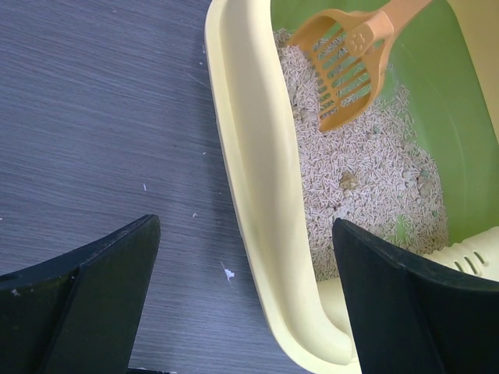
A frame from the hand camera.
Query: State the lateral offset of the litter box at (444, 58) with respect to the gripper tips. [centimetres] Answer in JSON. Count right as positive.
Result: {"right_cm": 21.4}
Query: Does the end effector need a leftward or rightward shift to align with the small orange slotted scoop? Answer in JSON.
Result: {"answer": "right"}
